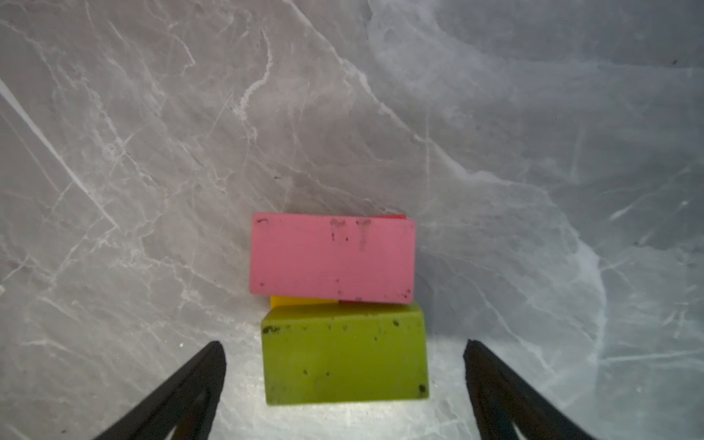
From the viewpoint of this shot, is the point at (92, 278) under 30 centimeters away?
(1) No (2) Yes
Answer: 2
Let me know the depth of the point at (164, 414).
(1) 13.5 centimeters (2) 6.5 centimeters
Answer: 2
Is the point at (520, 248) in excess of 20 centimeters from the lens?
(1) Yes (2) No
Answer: 2
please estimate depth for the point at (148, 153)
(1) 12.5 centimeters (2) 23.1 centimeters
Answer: 1
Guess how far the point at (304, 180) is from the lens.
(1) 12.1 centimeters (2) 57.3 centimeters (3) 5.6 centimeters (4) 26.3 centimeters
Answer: 1
